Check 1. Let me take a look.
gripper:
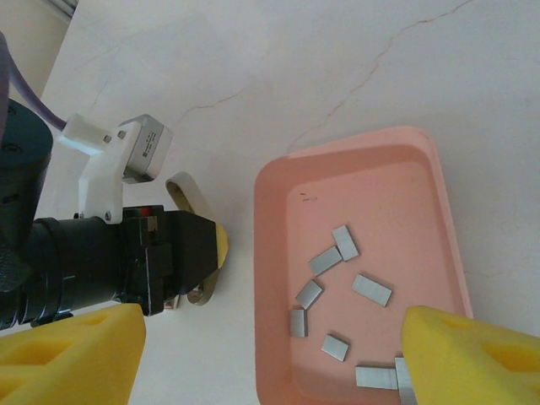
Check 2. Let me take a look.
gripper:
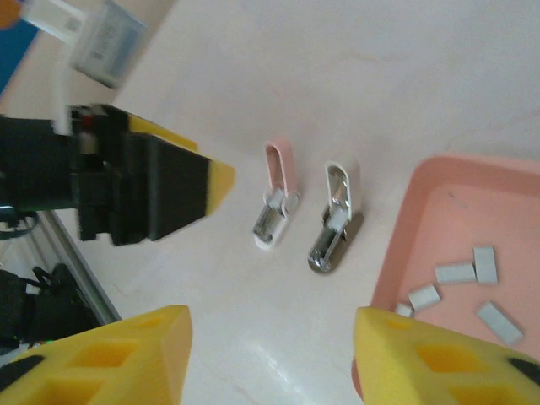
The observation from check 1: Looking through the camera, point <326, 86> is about 30.8 cm away.
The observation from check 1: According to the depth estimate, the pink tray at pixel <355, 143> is 23.6 cm from the camera.
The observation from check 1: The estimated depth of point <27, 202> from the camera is 13.5 cm.
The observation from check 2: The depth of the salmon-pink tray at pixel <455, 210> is 25.9 cm.
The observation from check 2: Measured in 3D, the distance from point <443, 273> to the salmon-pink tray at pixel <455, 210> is 5.1 cm.
